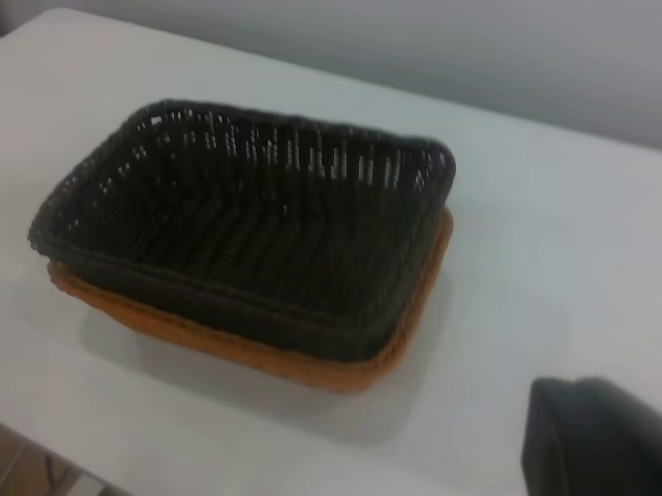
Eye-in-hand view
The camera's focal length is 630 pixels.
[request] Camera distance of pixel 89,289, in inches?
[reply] 18.6 in
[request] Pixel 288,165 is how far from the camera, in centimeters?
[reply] 55.7 cm
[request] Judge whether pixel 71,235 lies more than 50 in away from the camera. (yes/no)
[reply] No
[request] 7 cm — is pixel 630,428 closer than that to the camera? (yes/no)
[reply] No
